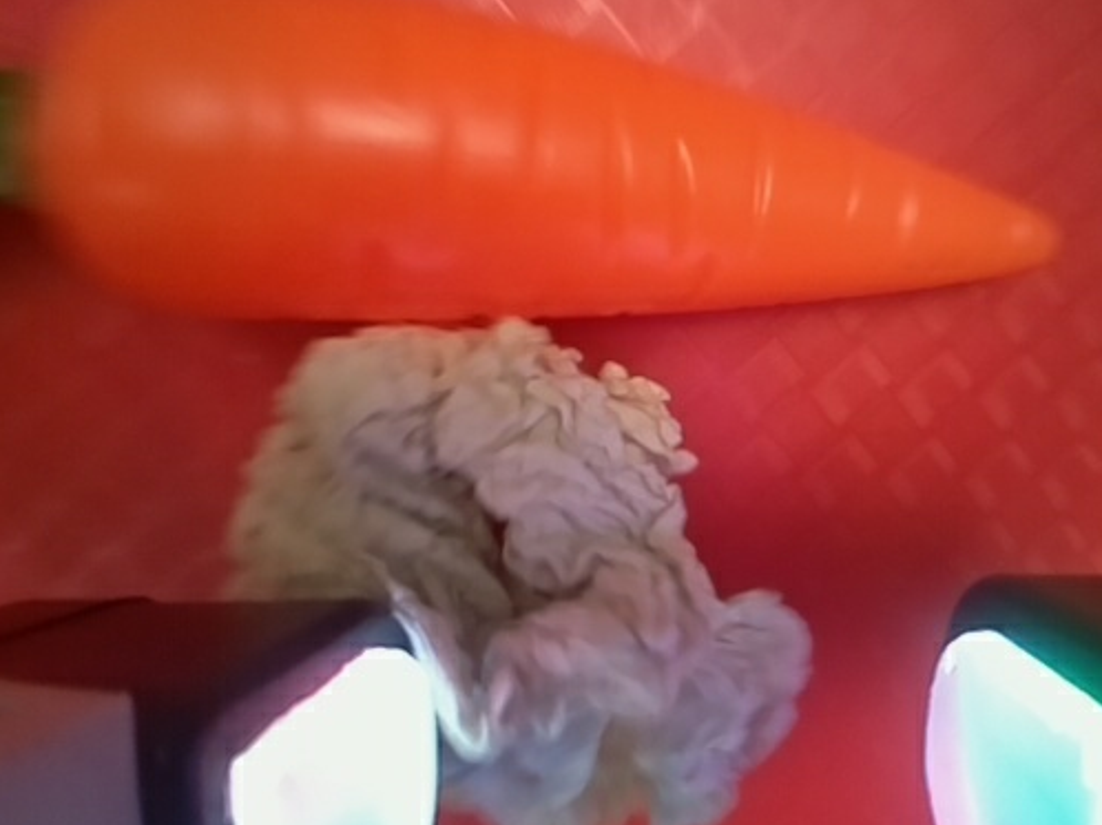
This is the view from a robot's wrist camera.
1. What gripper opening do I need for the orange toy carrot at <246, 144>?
approx. 2.4 centimeters
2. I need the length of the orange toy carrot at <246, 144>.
approx. 9.8 centimeters
